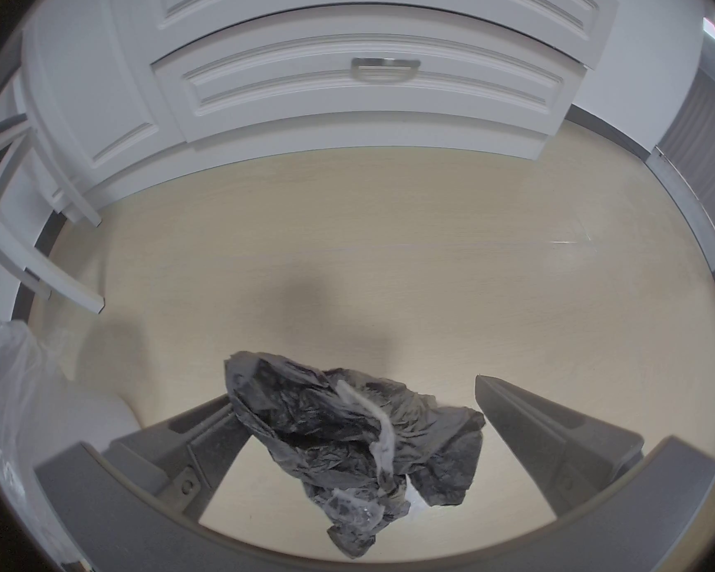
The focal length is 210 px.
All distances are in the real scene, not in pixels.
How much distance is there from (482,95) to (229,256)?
1.649 ft

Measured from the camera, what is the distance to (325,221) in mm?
305

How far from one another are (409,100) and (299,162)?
23.3 centimetres

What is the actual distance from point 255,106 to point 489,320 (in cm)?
49.5

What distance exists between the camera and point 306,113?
306mm

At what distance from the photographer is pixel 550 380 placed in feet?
0.63

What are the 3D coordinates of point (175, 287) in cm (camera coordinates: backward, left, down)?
(-27.0, 27.8, 0.5)

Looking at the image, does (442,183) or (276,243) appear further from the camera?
(442,183)

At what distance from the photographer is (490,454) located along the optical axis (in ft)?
0.54

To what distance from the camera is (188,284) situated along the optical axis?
0.887 feet

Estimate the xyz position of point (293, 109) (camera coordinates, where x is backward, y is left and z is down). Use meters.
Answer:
(-0.298, 0.116, -0.304)

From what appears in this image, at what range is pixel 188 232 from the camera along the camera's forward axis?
1.034ft

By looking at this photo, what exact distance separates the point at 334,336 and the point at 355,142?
37.2 centimetres

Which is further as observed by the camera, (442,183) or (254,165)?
(254,165)

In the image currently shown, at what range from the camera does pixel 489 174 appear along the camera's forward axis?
350 mm

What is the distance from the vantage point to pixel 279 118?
309 mm

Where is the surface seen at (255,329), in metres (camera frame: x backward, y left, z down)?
(-0.240, 0.121, 0.052)

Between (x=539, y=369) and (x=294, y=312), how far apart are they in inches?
11.99

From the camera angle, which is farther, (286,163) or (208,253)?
(286,163)

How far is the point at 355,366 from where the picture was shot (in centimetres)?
21.9

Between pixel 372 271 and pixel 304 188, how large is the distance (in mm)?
198
